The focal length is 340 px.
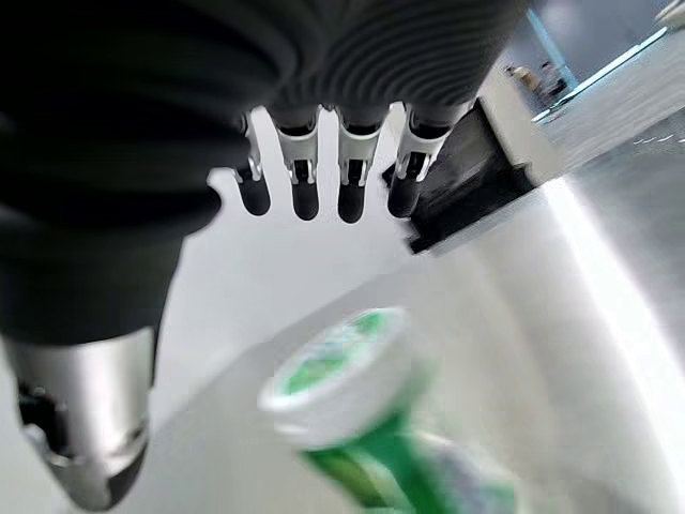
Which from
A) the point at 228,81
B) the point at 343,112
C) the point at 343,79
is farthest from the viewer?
the point at 343,112

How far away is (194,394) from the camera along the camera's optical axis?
655 mm

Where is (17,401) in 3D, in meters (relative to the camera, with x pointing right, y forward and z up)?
(-0.056, 0.061, -0.023)

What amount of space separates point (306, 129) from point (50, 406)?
0.128 m

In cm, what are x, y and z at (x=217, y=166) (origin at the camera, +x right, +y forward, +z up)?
(-2.0, 6.1, 1.9)

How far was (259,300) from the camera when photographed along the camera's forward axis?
2.411 feet

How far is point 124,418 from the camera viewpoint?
0.068 m

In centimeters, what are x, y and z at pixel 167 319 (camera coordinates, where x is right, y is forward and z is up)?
(-31.5, 67.1, -9.2)

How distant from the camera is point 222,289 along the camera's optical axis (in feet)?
2.351

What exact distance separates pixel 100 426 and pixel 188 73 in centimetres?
6.5

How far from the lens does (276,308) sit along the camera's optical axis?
742mm

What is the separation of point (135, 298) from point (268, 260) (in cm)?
70.3

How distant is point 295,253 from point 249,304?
157 mm

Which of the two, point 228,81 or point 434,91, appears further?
point 434,91

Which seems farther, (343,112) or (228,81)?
(343,112)

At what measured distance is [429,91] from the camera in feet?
0.265

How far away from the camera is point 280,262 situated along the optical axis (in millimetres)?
764

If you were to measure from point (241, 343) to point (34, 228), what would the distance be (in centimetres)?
69.0

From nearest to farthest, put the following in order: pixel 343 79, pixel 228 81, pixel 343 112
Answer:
pixel 228 81 → pixel 343 79 → pixel 343 112

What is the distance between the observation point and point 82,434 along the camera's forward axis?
2.54 inches

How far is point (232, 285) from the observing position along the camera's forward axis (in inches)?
28.51

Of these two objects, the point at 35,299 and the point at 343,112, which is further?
the point at 343,112

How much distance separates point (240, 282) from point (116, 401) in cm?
68.0
